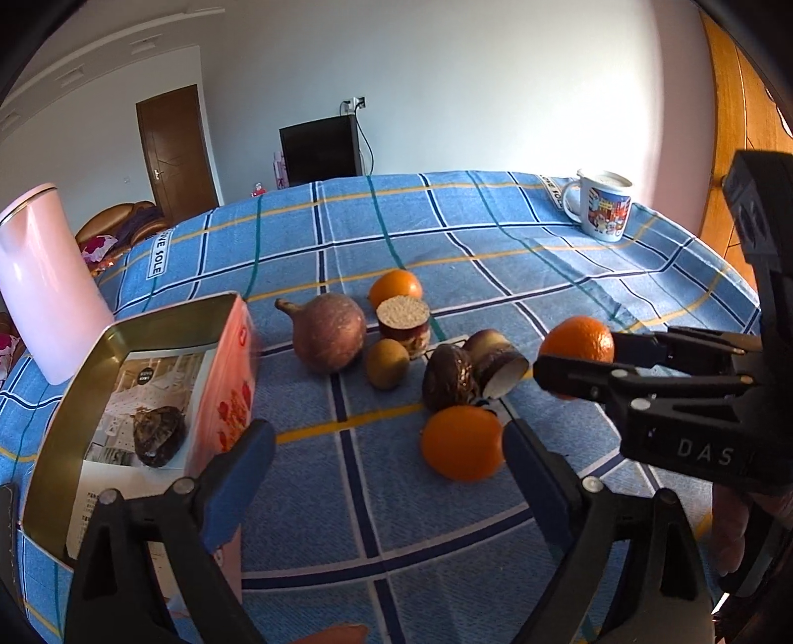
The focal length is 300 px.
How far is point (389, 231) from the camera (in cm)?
35.0
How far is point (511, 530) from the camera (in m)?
0.11
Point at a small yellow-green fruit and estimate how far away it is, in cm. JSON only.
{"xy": [387, 362], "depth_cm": 17.2}
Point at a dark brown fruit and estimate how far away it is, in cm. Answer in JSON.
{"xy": [448, 377], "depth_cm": 14.4}
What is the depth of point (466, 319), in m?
0.23
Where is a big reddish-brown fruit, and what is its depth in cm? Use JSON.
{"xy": [326, 330], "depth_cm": 16.6}
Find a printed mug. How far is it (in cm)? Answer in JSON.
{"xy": [601, 205], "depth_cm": 32.3}
